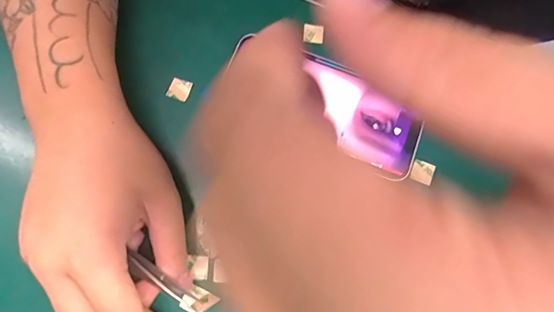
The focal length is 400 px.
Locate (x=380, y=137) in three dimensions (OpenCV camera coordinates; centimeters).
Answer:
(7.2, -1.3, 27.7)

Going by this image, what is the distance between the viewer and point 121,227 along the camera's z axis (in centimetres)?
20.4

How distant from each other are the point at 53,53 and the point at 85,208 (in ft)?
0.31

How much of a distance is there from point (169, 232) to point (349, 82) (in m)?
0.16

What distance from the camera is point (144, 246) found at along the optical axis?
23.7cm

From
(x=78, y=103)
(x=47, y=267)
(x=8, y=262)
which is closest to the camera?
(x=47, y=267)

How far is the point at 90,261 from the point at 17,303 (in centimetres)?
10.4

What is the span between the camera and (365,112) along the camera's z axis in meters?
0.28

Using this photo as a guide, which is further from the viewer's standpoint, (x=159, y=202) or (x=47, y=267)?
(x=159, y=202)

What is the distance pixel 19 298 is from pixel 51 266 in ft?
0.28

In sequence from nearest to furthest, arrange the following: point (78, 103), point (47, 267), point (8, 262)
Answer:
point (47, 267) → point (78, 103) → point (8, 262)

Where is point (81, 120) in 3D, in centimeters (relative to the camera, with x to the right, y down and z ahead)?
(-10.8, -2.0, 21.8)

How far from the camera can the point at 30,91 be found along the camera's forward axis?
0.23 meters

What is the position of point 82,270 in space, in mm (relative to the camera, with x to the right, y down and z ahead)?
(-94, 55, 190)

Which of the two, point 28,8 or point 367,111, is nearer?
point 28,8

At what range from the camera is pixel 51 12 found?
0.23 metres

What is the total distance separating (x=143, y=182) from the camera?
22.0cm

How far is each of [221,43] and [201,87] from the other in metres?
0.04

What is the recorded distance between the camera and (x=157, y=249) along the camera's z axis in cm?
23.1

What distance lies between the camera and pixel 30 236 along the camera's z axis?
0.675 ft

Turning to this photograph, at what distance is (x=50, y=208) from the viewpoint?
0.673ft

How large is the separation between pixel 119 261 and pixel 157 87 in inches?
5.42
